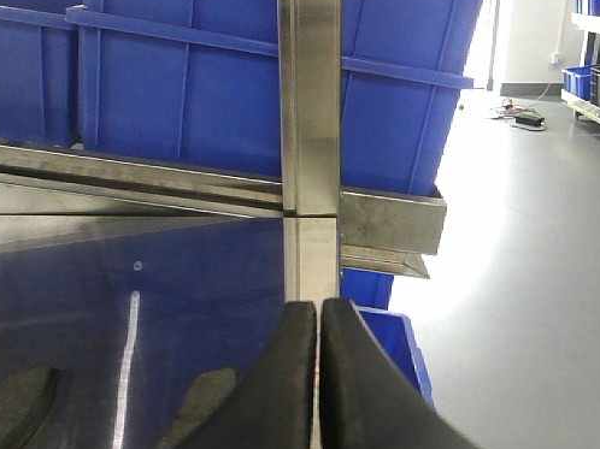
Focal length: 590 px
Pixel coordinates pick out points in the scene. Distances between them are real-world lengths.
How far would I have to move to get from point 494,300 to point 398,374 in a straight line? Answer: 225.2 cm.
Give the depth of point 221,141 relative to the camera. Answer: 72.9 cm.
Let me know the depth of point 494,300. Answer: 221.5 cm.
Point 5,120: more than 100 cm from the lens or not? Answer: No.
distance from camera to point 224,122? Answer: 71.8 cm.
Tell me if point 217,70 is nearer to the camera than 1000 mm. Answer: Yes.
